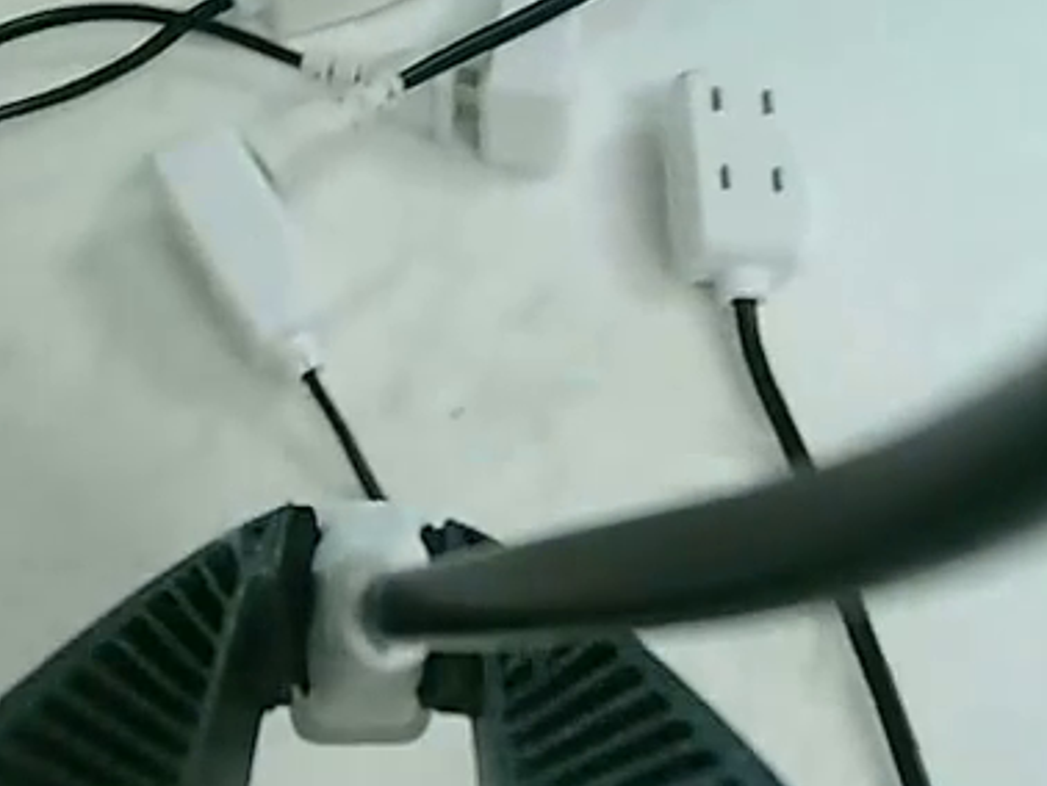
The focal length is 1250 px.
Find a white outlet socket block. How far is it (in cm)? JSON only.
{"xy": [735, 175], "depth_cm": 27.8}
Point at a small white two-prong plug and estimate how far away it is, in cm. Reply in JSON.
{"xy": [353, 643], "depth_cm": 11.8}
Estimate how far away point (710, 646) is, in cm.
24.6
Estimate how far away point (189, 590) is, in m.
0.11
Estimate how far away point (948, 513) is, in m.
0.06
